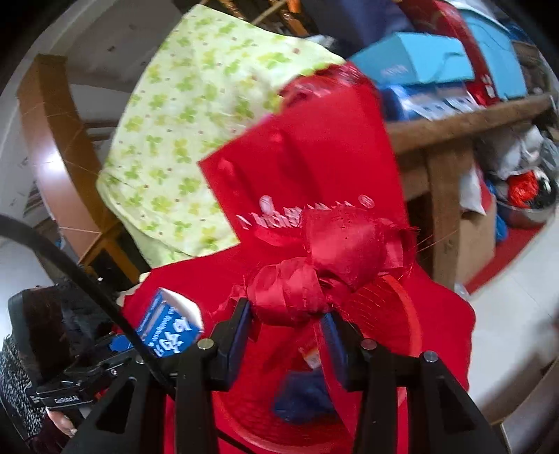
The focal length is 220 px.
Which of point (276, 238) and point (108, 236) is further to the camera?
point (108, 236)

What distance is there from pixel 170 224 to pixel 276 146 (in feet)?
3.154

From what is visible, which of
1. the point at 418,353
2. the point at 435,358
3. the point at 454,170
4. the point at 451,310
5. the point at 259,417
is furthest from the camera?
the point at 454,170

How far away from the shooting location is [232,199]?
386 mm

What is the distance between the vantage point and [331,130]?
197 mm

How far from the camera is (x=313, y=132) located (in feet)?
0.688

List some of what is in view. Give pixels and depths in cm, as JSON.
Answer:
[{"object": "blue wrapper", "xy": [304, 394], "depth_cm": 21.0}, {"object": "box", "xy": [167, 328], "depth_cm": 14.7}, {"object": "small red-and-white pack", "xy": [310, 356], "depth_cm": 26.6}, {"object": "crumpled red ribbon", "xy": [335, 262], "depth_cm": 9.9}]

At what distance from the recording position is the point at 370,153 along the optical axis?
191mm

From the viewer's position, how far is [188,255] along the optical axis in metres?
1.004

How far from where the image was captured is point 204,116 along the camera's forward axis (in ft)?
2.872

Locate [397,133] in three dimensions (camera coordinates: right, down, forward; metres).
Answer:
(0.187, -0.184, 0.280)

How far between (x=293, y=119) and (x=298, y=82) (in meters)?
0.188

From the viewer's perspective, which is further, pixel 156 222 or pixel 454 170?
pixel 156 222

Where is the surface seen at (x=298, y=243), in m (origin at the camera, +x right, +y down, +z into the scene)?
(0.025, -0.004, 0.344)

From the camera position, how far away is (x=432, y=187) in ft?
1.154

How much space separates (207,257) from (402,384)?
2.951 ft

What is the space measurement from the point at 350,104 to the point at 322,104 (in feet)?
0.100

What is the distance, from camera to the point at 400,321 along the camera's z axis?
0.594ft
